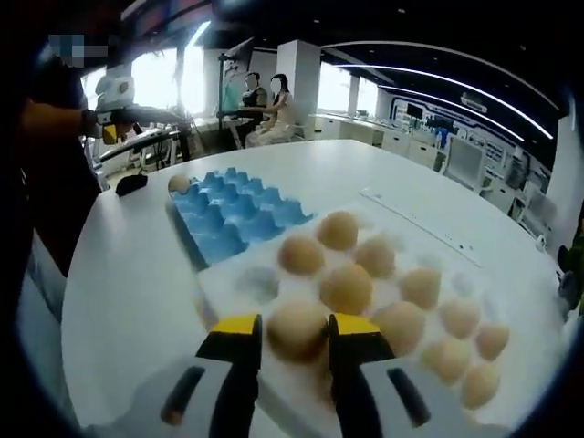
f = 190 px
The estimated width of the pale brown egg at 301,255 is 39 mm.
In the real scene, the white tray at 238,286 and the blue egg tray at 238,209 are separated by 127 mm, point to point.
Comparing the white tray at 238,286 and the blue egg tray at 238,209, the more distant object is the blue egg tray.
